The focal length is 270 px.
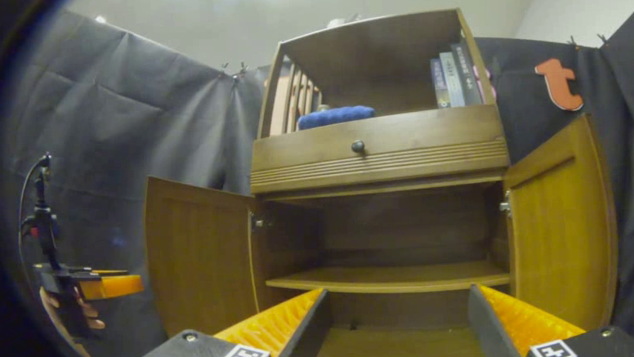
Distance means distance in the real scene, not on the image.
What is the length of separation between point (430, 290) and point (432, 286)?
1.1cm

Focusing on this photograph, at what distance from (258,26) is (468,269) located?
2724mm

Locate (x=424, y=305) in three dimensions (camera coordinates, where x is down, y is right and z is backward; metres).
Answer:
(0.492, 0.332, -0.735)

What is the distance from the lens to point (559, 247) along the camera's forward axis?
0.195 meters

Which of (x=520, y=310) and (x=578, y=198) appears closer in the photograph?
(x=520, y=310)

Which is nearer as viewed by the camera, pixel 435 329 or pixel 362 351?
pixel 362 351

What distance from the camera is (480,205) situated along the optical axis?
76.9cm

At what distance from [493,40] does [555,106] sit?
0.485 metres

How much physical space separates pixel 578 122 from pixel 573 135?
1.9 centimetres

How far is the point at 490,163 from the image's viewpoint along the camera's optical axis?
1.307 ft

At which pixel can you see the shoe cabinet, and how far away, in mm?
(379, 152), 489 mm

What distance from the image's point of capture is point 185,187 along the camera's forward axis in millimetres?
469

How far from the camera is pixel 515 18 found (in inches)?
65.68

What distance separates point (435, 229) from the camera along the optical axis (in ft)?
2.681

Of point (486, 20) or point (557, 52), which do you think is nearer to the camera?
point (557, 52)

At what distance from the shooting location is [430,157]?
0.445m

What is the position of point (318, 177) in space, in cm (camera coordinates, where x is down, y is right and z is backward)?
(-0.2, 0.2, -52.9)

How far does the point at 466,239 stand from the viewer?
76.5 centimetres
